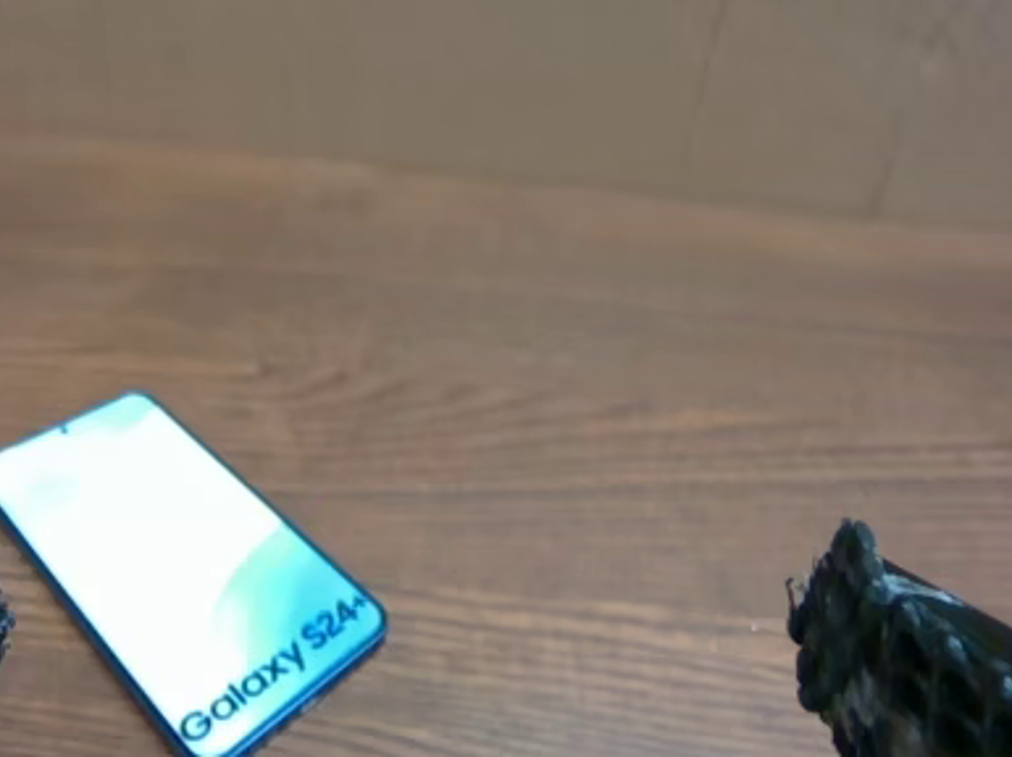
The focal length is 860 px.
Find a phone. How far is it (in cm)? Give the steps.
Position in the image: (224, 616)
Endpoints: (86, 629), (259, 496)
Size in pixels = √((259 − 86)² + (629 − 496)²) = 218 px
Physical size ≈ 7.3 cm
Distance = focal length × physical size ÷ size in pixels = 860 × 7.3 ÷ 218 = 28.8 cm
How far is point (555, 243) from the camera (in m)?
0.534
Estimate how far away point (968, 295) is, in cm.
52.3
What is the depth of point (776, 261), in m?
0.539
